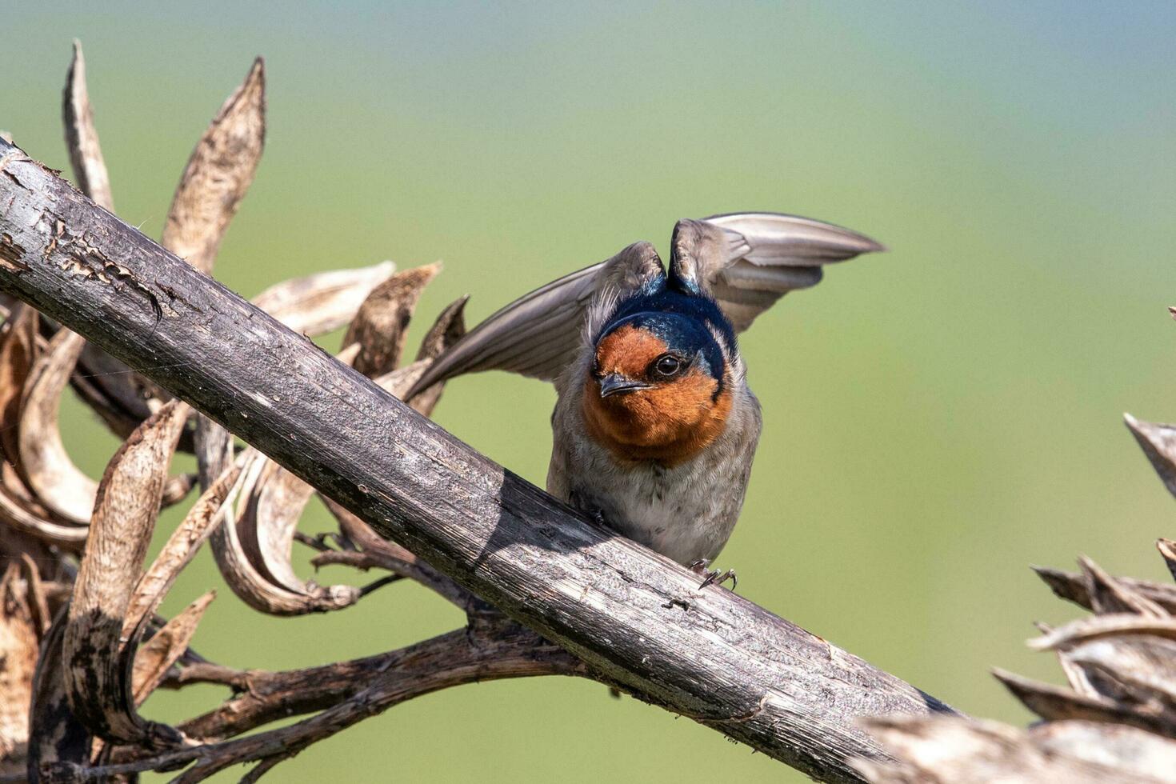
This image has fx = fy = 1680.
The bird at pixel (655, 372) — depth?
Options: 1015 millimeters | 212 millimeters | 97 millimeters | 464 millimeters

464 millimeters

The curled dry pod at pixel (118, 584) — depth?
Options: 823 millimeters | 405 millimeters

405 millimeters

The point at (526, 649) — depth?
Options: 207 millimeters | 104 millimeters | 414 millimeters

414 millimeters

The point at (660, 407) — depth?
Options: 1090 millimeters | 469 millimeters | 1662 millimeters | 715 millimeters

469 millimeters

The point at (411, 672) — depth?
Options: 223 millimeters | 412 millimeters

412 millimeters

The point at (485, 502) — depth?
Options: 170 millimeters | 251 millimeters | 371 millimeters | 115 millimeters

371 millimeters

